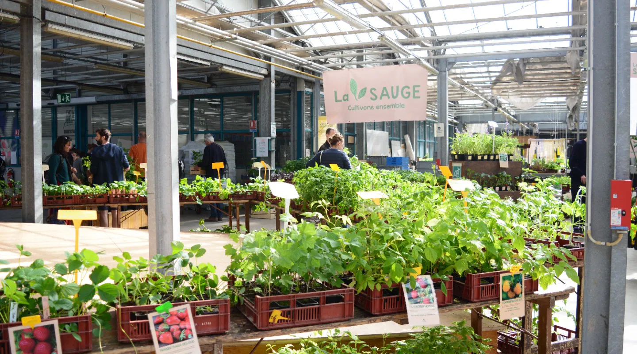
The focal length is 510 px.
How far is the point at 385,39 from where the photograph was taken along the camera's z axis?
7551mm

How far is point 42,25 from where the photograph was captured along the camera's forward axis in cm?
647

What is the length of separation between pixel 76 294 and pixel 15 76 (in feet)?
40.8

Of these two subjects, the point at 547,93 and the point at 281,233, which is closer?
the point at 281,233

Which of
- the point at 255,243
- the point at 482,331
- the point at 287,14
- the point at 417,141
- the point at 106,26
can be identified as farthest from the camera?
the point at 417,141

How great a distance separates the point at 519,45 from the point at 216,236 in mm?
8392

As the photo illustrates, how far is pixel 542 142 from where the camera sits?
17.7m

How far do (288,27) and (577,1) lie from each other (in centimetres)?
591

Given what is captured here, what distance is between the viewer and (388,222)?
2436 millimetres

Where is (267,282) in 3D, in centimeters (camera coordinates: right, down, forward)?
(-18, 38, 184)

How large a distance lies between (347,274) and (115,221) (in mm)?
5046

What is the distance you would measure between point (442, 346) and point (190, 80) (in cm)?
1160

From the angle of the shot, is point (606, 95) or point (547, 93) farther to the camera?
point (547, 93)

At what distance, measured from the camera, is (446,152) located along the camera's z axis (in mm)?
11008

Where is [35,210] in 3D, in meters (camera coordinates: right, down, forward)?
(-3.31, 0.40, 6.02)

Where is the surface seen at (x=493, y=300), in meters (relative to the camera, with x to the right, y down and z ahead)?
(0.73, 0.51, 2.15)

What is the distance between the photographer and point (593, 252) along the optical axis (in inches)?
90.4

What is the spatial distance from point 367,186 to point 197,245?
7.12 ft

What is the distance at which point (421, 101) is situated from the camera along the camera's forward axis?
6078 mm

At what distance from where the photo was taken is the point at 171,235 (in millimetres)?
2223

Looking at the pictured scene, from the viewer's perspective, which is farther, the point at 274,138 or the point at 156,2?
the point at 274,138

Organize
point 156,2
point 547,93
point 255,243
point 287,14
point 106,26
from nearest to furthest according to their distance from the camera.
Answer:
point 255,243, point 156,2, point 106,26, point 287,14, point 547,93

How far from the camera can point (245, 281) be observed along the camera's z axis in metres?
2.03
